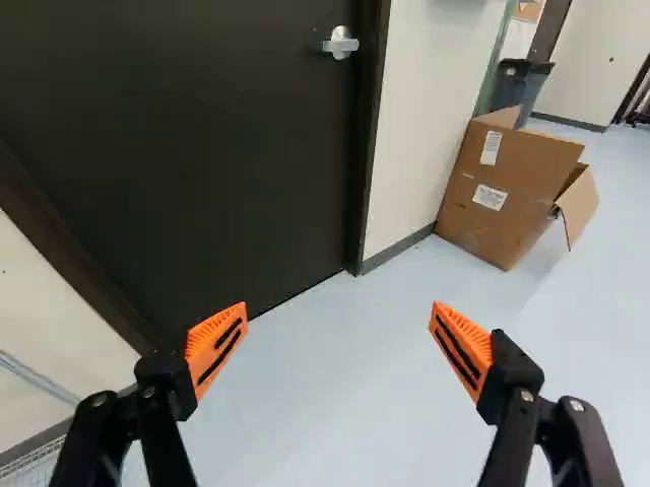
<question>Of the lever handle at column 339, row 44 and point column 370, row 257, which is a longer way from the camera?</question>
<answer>Point column 370, row 257</answer>
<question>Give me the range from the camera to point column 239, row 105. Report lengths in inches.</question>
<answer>24.7 inches</answer>
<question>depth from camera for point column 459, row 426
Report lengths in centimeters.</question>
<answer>74.1 centimeters</answer>
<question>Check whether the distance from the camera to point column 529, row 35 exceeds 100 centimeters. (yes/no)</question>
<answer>Yes</answer>
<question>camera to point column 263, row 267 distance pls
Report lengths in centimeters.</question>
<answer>94.4 centimeters</answer>
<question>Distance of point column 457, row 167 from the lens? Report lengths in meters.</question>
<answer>1.292 meters</answer>
